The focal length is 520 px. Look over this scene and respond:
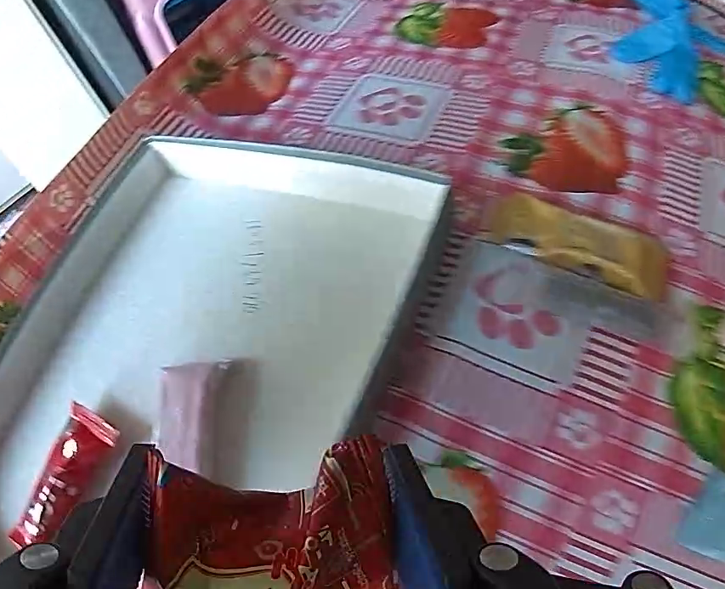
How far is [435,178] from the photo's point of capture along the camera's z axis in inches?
9.93

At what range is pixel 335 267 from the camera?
10.82 inches

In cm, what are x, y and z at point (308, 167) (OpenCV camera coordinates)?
(-2.9, -7.1, 28.7)

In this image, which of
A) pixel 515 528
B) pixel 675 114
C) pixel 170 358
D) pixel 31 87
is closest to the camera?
pixel 515 528

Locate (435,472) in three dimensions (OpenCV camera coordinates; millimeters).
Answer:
(33, 75, 215)

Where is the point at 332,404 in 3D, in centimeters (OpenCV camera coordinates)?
(-1.3, 5.0, 23.5)

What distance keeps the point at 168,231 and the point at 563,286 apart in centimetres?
23.5

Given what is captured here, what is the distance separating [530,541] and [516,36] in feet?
1.178

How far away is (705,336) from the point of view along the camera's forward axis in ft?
0.728

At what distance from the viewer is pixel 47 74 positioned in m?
0.972

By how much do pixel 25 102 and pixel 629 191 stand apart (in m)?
1.228

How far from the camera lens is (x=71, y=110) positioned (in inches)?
42.07

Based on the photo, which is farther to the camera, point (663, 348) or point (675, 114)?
point (675, 114)

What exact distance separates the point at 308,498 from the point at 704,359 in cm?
21.2

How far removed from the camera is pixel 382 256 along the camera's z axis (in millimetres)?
273

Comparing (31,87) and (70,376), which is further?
(31,87)

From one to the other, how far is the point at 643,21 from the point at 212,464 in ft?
1.538

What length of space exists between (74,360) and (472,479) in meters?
0.231

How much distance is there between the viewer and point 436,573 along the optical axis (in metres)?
0.073

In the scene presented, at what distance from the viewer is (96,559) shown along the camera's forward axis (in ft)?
0.221

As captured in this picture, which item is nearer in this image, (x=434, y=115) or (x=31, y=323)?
(x=31, y=323)

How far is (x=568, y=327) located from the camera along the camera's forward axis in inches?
9.45

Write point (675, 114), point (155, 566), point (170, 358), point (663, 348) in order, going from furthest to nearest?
1. point (675, 114)
2. point (170, 358)
3. point (663, 348)
4. point (155, 566)
